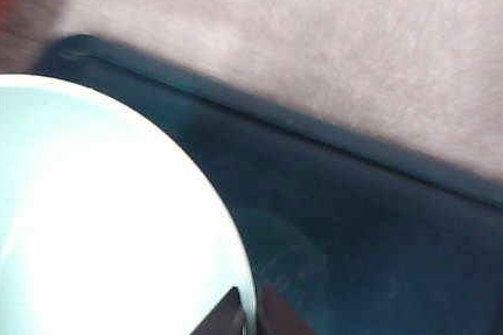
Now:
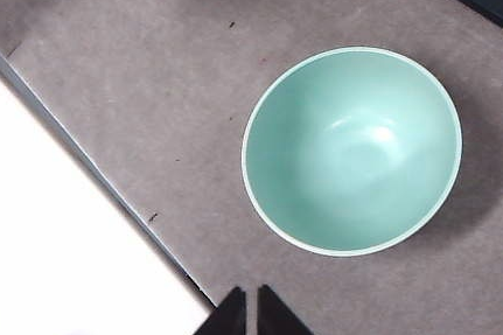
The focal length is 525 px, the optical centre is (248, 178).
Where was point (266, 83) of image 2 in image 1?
out of view
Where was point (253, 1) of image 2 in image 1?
out of view
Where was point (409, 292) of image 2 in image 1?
out of view
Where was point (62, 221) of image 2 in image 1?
out of view
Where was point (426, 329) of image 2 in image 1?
out of view
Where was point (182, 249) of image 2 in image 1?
out of view
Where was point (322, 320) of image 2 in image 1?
out of view
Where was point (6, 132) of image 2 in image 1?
out of view
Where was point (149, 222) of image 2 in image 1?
out of view
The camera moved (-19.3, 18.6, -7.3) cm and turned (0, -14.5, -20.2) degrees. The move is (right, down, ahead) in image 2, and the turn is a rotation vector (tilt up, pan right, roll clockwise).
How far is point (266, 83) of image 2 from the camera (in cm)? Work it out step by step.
In image 1: out of view, so can't triangulate
Depth by eye ≈ 37.9 cm
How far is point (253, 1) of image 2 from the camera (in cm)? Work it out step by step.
In image 1: out of view, so can't triangulate
Depth by eye ≈ 40.2 cm
